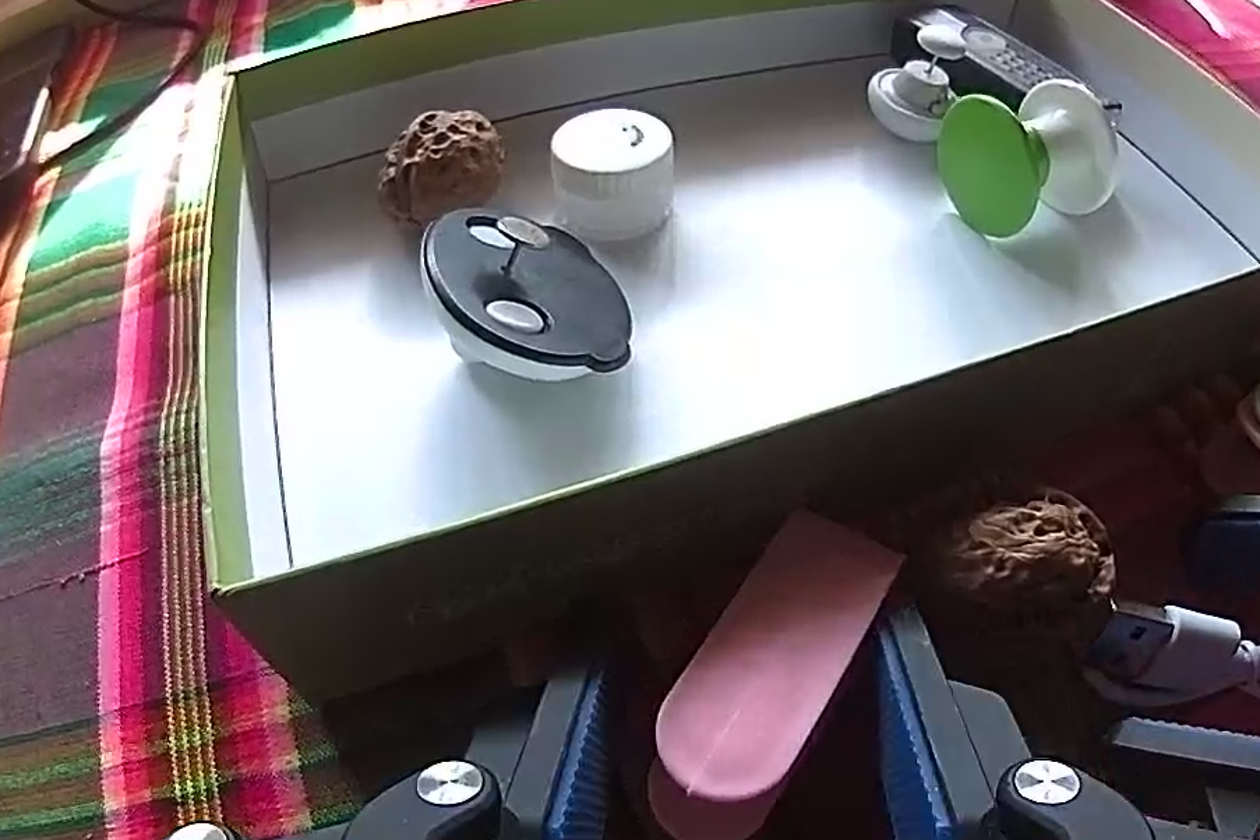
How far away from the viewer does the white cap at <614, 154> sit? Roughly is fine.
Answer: Close to 18 centimeters.
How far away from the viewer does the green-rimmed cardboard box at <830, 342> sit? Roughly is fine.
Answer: Close to 17 centimeters.
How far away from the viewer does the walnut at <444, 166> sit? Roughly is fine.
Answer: Close to 17 centimeters.
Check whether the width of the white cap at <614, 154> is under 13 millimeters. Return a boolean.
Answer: false
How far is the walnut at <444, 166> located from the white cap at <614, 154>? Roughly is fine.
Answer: I get 4 centimeters.
